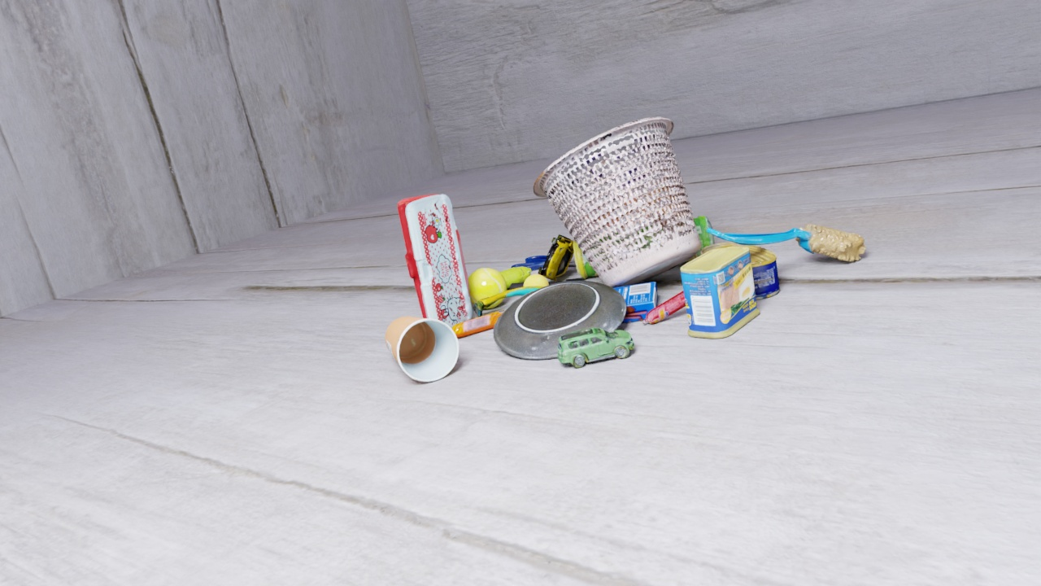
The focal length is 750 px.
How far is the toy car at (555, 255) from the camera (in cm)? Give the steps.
Edges: (568, 237), (548, 279)
Physical size parallel to the image plane: about 7.7 cm
Size in the image = sqrt((568 - 548)^2 + (279 - 237)^2) = 47 px
Depth = focal length * physical size / size in the image = 750 * 7.7 / 47 = 122.9 cm
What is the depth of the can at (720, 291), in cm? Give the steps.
Edges: (720, 244), (720, 338)
Physical size parallel to the image plane: about 11.3 cm
Size in the image = 338 - 244 = 94 px
Depth = focal length * physical size / size in the image = 750 * 11.3 / 94 = 90.2 cm
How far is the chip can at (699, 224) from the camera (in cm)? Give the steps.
Edges: (575, 263), (712, 235)
Physical size parallel to the image plane: about 22.7 cm
Size in the image = sqrt((712 - 575)^2 + (263 - 235)^2) = 140 px
Depth = focal length * physical size / size in the image = 750 * 22.7 / 140 = 121.6 cm
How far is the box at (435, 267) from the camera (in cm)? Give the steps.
Edges: (423, 195), (449, 325)
Physical size parallel to the image plane: about 19.4 cm
Size in the image = sqrt((449 - 423)^2 + (325 - 195)^2) = 133 px
Depth = focal length * physical size / size in the image = 750 * 19.4 / 133 = 109.4 cm
